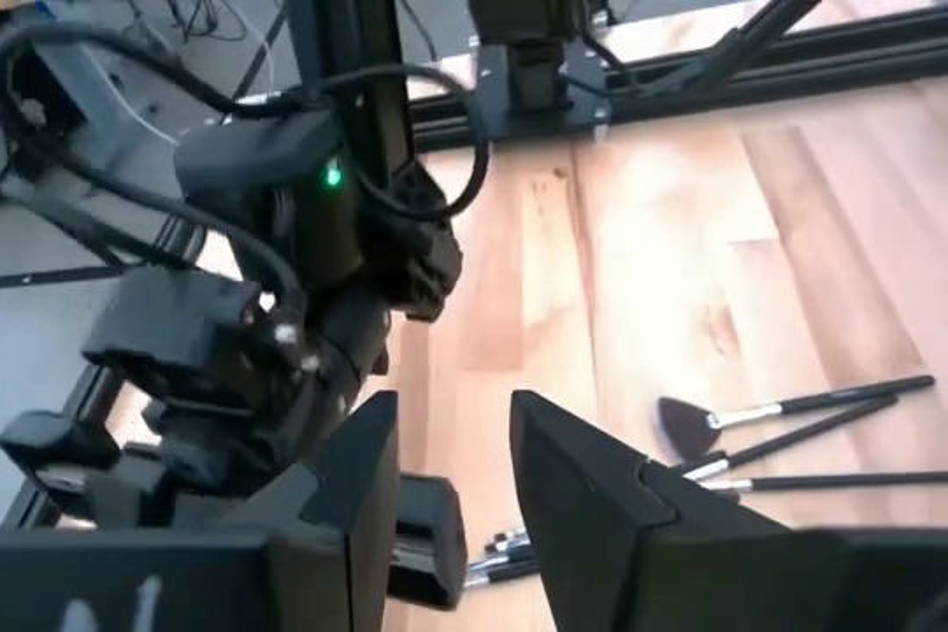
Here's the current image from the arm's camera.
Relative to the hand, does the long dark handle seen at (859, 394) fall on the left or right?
The answer is right.

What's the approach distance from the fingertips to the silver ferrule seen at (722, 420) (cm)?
Looks like 20.1 centimeters.

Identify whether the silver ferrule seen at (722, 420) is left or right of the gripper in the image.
right

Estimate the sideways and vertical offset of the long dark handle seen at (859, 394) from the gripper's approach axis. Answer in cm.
Move the gripper 25.2 centimeters to the right and 9.5 centimeters down.

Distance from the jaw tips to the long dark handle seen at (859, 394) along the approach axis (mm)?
Roughly 196 millimeters.

